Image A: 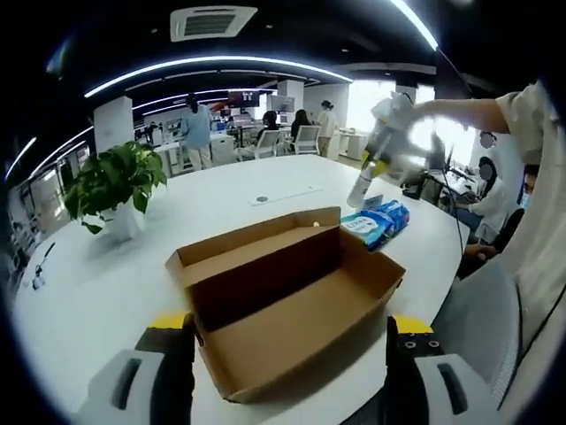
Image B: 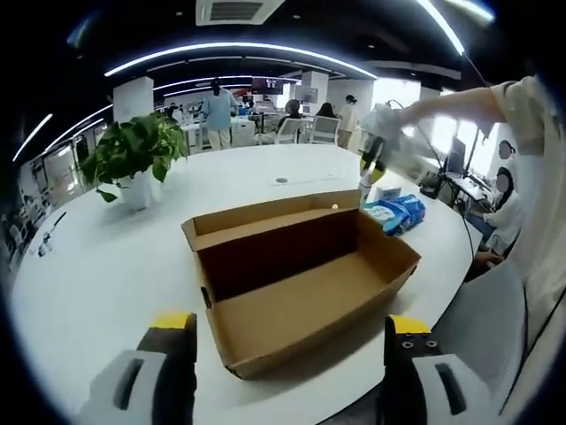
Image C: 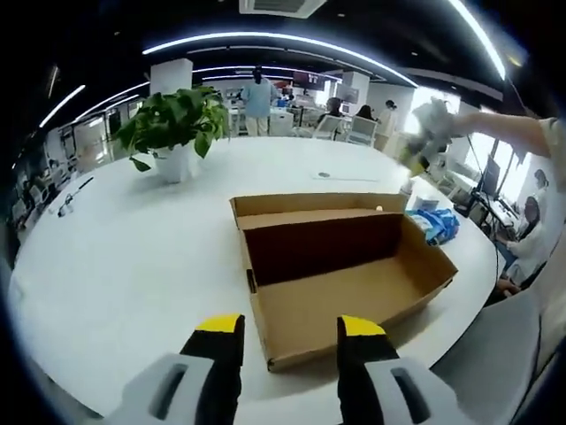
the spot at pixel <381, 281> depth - 286 mm
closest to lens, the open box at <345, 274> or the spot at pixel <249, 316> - The spot at pixel <249, 316>
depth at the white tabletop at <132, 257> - 258 mm
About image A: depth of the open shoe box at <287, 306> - 295 mm
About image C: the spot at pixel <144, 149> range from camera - 368 mm
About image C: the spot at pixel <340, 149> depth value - 961 mm
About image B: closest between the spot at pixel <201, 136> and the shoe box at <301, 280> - The shoe box at <301, 280>
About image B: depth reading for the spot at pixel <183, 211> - 446 mm
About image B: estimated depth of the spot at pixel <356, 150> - 3686 mm
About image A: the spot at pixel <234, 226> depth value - 493 mm
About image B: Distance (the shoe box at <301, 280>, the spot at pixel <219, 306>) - 139 mm
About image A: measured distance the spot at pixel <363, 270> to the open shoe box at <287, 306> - 151 mm
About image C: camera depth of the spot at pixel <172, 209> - 383 mm
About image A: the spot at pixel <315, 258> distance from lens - 338 mm
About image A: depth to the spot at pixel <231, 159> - 2838 mm
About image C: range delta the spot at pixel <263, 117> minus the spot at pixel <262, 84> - 366 mm
